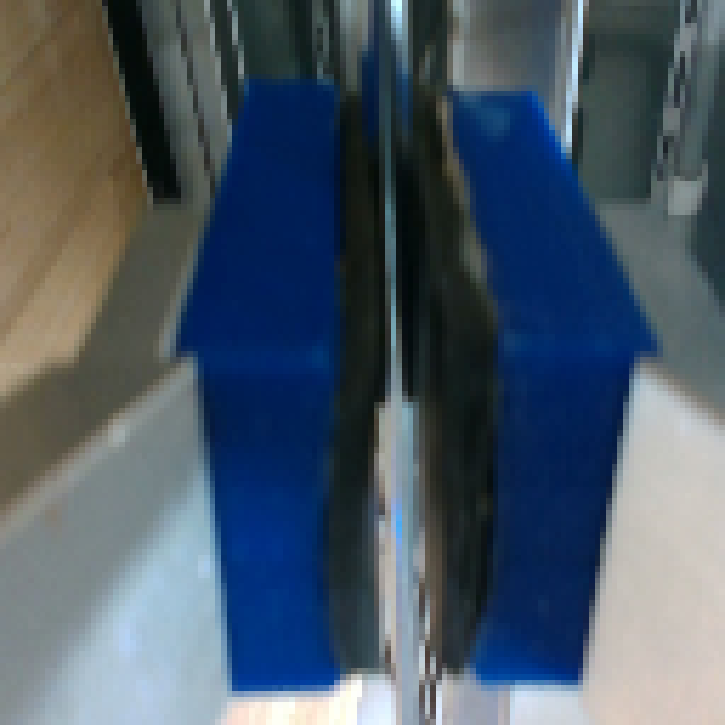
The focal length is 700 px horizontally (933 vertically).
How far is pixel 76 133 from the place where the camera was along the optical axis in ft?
0.61

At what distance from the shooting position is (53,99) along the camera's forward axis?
175 millimetres

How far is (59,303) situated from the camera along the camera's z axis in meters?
0.18

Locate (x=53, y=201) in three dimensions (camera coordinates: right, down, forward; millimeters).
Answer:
(-79, -30, 179)

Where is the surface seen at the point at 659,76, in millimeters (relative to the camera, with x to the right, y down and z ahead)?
(152, -109, 363)

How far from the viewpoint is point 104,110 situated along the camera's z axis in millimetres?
194

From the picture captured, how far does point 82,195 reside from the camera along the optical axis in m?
0.19

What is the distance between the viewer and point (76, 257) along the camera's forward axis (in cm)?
18.9

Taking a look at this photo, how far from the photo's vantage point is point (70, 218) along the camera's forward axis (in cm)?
18.6

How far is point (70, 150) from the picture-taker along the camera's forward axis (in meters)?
0.18

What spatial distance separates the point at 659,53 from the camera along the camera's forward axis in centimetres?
36.0
